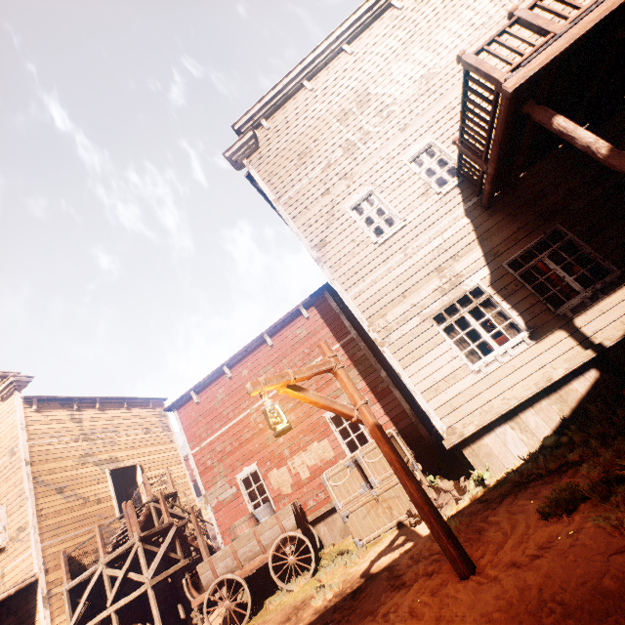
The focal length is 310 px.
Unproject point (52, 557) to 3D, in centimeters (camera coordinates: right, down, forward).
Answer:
(-954, 897, 1145)

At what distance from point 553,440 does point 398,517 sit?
12.3 feet

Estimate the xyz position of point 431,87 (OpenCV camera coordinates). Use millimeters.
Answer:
(3390, -6432, 8930)

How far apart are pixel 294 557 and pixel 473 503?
480 cm

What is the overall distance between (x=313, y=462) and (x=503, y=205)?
30.1ft

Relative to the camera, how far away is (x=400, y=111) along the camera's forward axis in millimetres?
9094

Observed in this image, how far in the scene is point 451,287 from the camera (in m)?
7.33

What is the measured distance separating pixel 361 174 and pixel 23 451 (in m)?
16.8

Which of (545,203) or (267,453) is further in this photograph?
(267,453)

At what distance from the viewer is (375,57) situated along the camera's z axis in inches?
394

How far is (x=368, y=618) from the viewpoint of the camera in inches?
163

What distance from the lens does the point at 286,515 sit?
8336 millimetres

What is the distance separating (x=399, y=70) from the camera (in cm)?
949

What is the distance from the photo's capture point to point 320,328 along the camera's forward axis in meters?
11.5

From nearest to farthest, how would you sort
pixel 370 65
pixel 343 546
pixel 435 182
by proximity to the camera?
pixel 343 546 → pixel 370 65 → pixel 435 182

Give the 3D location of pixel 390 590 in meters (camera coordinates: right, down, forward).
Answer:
(1.12, 4.03, 4.53)

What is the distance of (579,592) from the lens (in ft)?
8.22

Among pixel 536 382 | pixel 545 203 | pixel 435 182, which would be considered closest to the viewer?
pixel 536 382

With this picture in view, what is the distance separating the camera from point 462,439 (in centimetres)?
655

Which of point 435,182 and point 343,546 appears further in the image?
point 435,182

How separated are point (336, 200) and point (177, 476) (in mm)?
17790

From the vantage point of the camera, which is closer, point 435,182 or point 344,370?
point 344,370

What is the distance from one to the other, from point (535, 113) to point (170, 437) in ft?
72.3
